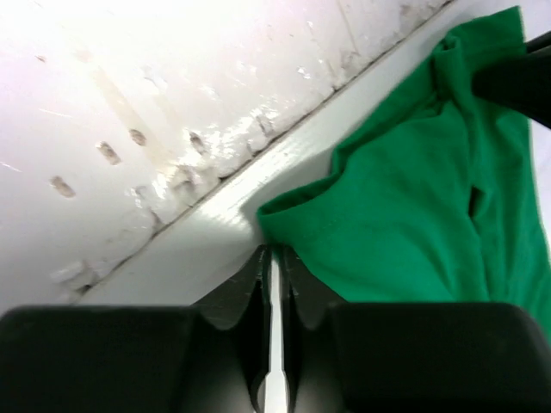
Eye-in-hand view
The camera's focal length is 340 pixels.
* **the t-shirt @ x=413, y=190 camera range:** 182 mm
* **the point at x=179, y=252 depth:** 127 mm
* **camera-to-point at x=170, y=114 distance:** 117 mm
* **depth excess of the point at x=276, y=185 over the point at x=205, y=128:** 20 mm
